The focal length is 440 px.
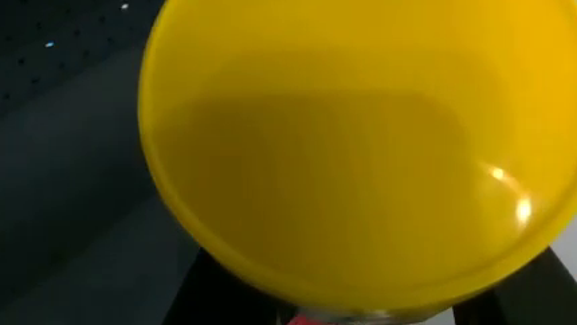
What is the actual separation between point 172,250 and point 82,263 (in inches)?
2.48

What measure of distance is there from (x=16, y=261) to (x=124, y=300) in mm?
86

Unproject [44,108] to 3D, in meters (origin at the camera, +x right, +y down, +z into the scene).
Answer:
(-0.219, -0.049, 0.412)

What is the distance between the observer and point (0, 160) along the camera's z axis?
0.382 metres

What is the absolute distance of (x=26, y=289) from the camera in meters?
0.323

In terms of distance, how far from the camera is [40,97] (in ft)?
1.375

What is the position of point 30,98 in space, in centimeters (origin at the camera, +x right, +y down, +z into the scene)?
(-23.3, -5.8, 41.4)

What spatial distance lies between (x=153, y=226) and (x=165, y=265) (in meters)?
0.034

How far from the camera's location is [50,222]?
0.351 m

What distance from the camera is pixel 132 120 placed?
40.6 cm

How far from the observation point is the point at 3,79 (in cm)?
38.9

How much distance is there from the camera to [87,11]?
0.402m

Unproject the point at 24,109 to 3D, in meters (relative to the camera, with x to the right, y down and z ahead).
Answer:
(-0.236, -0.048, 0.411)

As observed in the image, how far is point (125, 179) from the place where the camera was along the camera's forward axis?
371mm

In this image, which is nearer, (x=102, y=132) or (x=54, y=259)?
(x=54, y=259)

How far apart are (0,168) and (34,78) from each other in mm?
85

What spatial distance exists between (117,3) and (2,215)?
0.679ft

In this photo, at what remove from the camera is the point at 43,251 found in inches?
13.32

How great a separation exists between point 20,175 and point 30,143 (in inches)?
1.25
